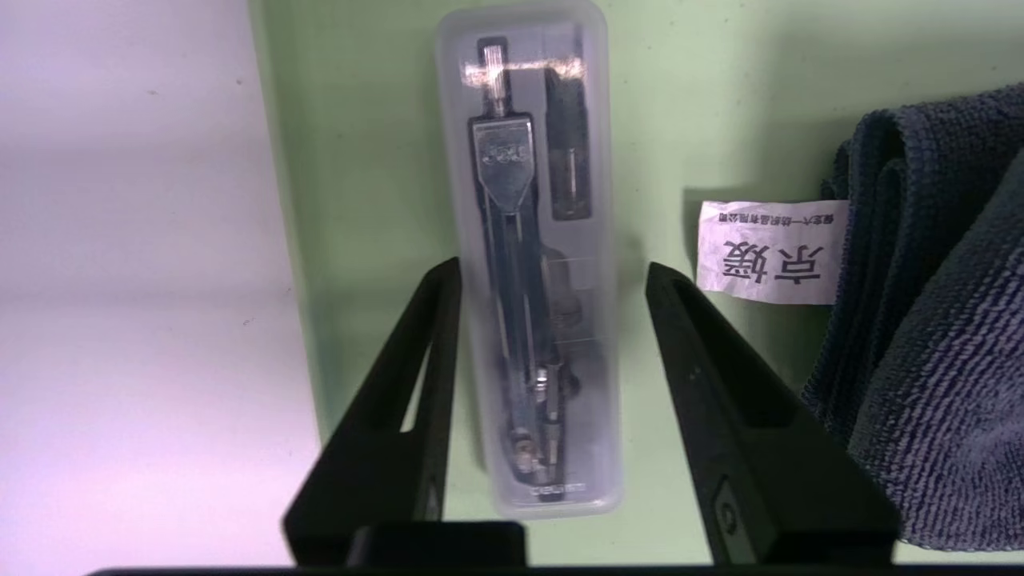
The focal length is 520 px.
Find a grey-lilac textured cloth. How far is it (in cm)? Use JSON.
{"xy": [915, 386], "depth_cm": 9.6}
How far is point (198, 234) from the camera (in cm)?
13.5
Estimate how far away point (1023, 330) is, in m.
0.08
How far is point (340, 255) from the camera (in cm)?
13.4
